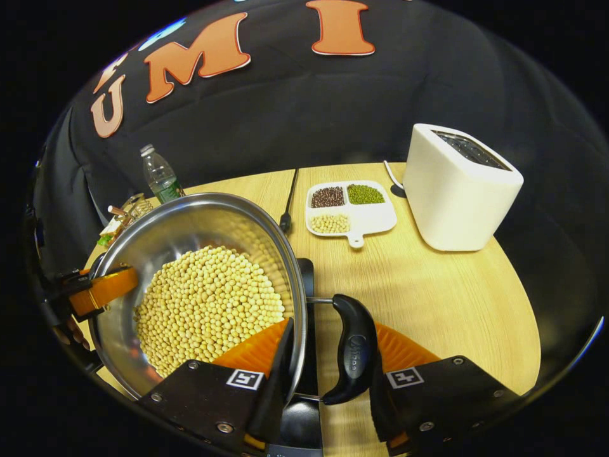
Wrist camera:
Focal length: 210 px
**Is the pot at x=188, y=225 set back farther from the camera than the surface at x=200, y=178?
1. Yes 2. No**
2.

